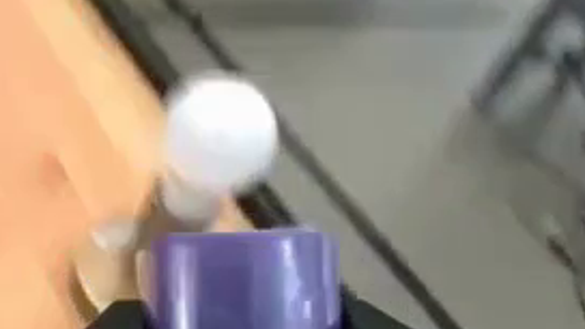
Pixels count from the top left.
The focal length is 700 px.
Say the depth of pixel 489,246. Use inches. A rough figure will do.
Roughly 90in

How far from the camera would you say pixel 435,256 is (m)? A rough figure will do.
Roughly 2.13m

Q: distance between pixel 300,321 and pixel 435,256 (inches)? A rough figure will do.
Roughly 83in

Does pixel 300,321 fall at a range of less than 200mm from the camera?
Yes

